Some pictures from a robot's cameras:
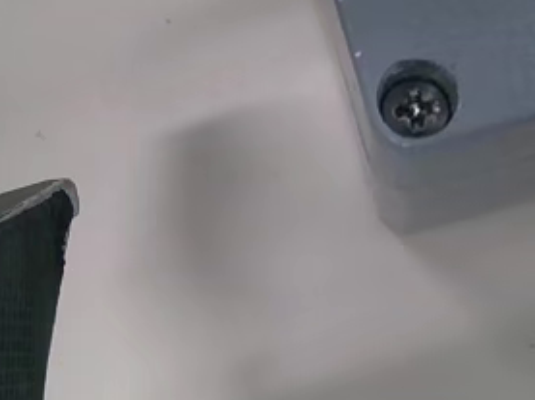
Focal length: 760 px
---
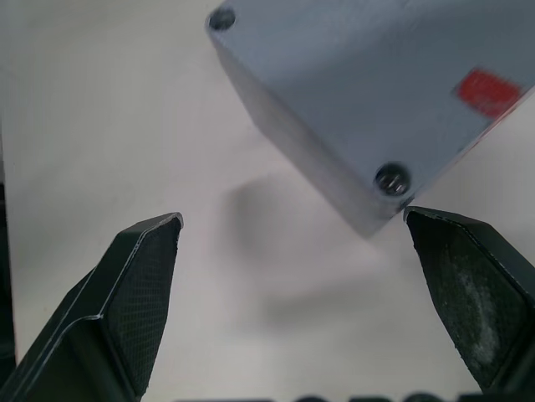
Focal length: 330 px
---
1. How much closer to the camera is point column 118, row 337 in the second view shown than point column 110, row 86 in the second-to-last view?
81 mm.
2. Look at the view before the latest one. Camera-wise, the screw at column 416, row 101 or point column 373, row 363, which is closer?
The screw at column 416, row 101.
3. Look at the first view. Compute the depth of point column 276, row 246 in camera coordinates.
Around 129 mm.
